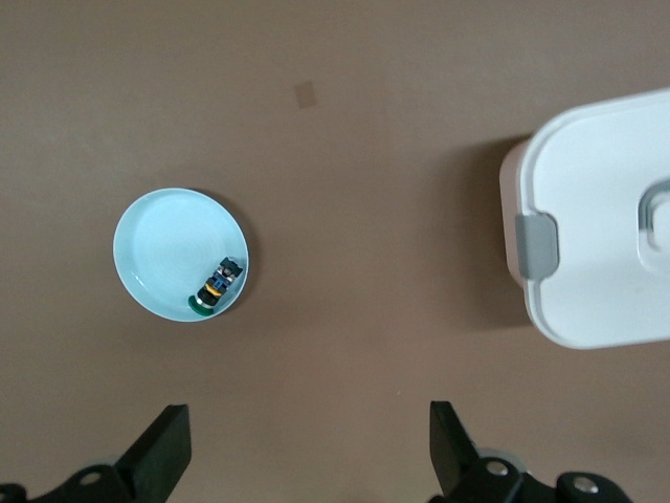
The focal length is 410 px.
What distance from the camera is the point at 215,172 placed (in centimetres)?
53.6

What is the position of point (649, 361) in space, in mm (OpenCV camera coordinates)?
(445, 150, 574)

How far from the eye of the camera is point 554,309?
0.403m

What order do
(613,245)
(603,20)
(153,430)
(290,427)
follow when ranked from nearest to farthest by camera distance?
(153,430), (613,245), (603,20), (290,427)

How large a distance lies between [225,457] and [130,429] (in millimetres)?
157

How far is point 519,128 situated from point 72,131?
57.9cm

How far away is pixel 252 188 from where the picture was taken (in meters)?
0.539

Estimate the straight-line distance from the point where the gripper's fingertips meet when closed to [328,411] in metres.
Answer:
0.483

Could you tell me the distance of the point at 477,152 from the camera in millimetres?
516

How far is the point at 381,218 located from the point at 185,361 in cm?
35.8

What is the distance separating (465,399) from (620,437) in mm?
243

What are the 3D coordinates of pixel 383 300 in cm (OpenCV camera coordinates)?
(6.3, 6.2, 56.9)

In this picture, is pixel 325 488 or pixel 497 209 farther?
pixel 325 488

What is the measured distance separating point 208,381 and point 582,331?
501mm

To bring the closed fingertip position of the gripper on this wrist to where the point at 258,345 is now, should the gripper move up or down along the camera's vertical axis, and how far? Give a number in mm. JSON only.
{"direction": "down", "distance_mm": 68}

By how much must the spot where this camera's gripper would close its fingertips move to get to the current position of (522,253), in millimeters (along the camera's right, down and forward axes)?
(190, -65, 230)

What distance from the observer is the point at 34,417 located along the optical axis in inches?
25.20

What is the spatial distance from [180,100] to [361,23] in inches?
9.65

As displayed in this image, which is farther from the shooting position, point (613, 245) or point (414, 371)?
point (414, 371)

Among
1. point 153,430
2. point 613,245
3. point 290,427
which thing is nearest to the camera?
point 153,430

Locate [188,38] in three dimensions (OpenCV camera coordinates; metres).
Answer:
(-0.184, -0.269, 0.497)

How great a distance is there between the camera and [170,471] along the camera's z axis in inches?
5.18

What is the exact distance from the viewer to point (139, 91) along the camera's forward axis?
0.515 metres

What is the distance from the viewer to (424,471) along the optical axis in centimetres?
63.3

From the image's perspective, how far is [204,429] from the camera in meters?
0.631

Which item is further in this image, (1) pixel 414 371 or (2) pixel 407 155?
(1) pixel 414 371

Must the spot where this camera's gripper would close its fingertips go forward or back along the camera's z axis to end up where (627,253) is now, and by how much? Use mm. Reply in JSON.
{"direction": "forward", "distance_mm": 223}
